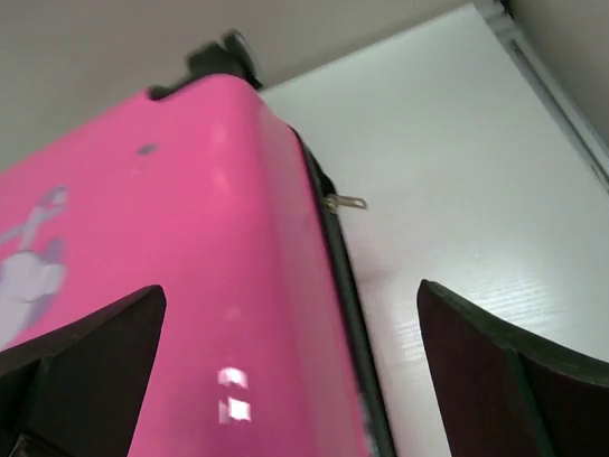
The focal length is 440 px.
(1) Looking at this photo, would you say the point at [169, 336] is nearer to the camera than the point at [37, 298]? Write 1 for yes and 0 for no.
Solution: 1
(2) Say the depth of the point at [128, 251]. Report lengths in cm. Round it. Digits only.
Solution: 25
(3) What is the depth value of the point at [515, 399]? Report lengths in cm. Round it. Digits only.
Solution: 8
(4) Let me know the depth of the point at [3, 289]. Report lengths in cm. Round it. Digits only.
Solution: 27
(5) Between the point at [128, 251] and the point at [441, 250], what's the distance? Report lengths in cm. Round it. Digits only.
Solution: 29
(6) Q: distance between the point at [21, 146] and the point at [515, 399]? Report lengths in cm. Round it. Digits only.
Solution: 71
(7) Does the point at [21, 146] or the point at [441, 250] sit farther from the camera?
Solution: point at [21, 146]
